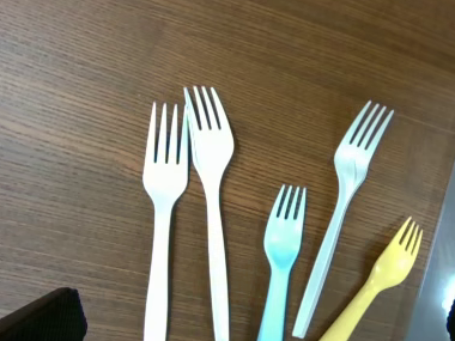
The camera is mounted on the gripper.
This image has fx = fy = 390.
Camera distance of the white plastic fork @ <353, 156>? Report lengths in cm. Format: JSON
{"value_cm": 27.2}

